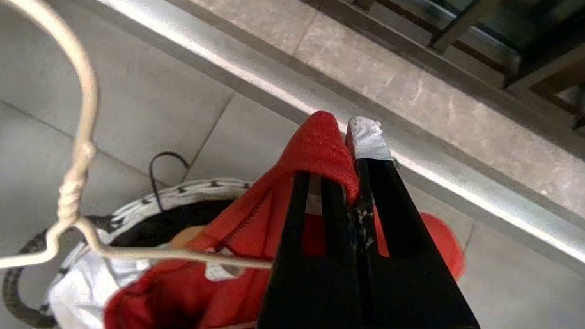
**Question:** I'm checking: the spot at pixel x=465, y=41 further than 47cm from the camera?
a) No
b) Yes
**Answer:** b

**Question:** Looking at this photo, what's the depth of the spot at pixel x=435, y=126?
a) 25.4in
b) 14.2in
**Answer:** a

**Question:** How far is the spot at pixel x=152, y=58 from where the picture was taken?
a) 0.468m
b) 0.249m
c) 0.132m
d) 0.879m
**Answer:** d

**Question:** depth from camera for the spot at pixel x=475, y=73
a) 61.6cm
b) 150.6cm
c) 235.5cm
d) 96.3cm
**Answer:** a

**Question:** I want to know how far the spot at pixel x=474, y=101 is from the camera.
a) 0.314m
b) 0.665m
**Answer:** b

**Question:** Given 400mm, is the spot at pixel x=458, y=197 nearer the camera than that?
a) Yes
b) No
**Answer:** b

